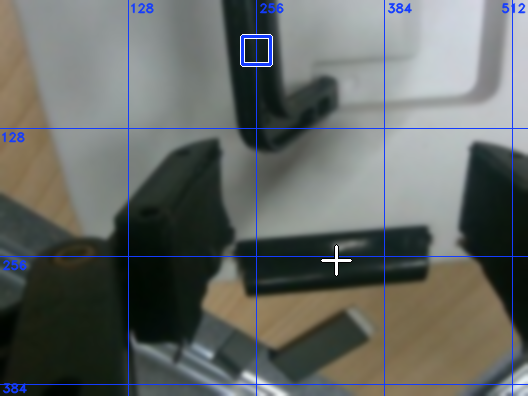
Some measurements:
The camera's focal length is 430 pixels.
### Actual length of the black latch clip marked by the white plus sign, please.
approx. 7 centimeters

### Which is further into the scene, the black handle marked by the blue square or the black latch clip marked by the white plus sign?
the black latch clip

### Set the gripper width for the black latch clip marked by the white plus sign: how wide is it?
approx. 2 centimeters

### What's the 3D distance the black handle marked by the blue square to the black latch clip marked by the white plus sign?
approx. 9 centimeters

